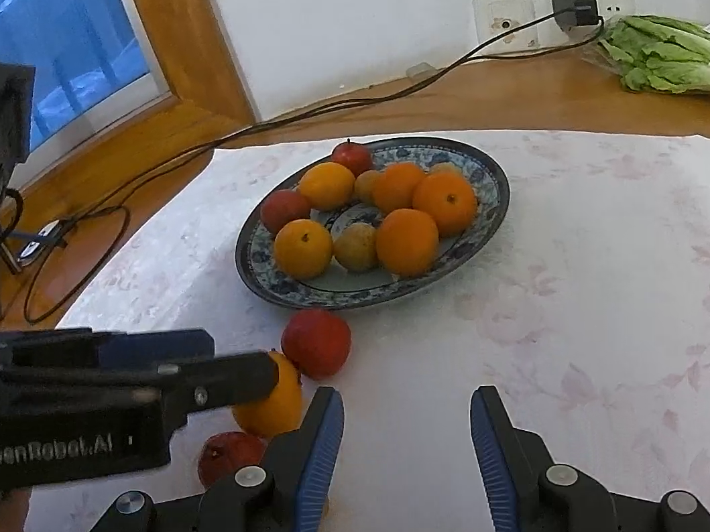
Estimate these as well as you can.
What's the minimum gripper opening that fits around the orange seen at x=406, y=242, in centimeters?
3.1 centimetres.
